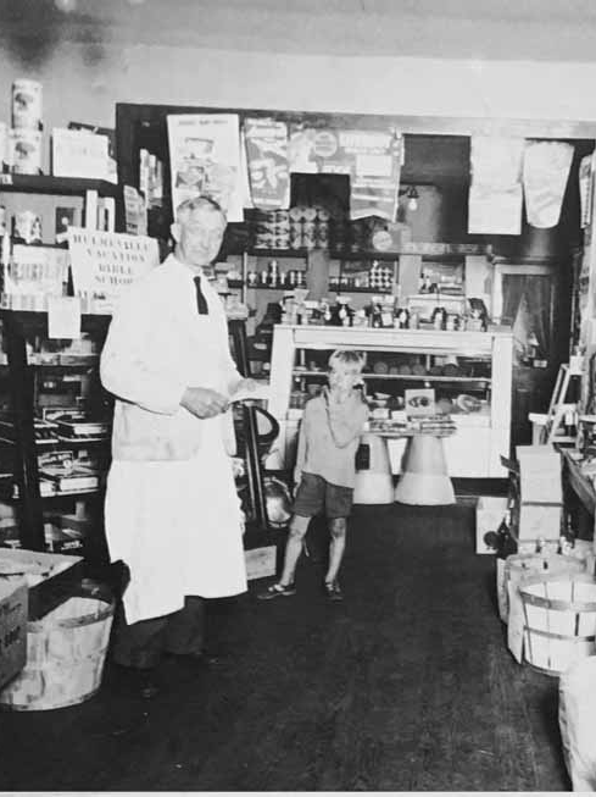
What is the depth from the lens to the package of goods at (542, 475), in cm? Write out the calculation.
Edges: (539, 445), (539, 504)
Actual size across the line of sight ≈ 32.7 cm
Apparent size = 504 - 445 = 59 px
Focal length ≈ 870 px
Depth = focal length · actual size / apparent size = 870 · 32.7 / 59 = 482.2 cm
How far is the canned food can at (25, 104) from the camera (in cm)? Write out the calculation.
Edges: (27, 78), (27, 129)
Actual size across the line of sight ≈ 31.8 cm
Apparent size = 129 - 78 = 51 px
Depth = focal length · actual size / apparent size = 870 · 31.8 / 51 = 542.5 cm
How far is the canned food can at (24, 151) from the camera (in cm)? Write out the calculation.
Edges: (26, 128), (26, 174)
Actual size across the line of sight ≈ 29.4 cm
Apparent size = 174 - 128 = 46 px
Depth = focal length · actual size / apparent size = 870 · 29.4 / 46 = 556.0 cm
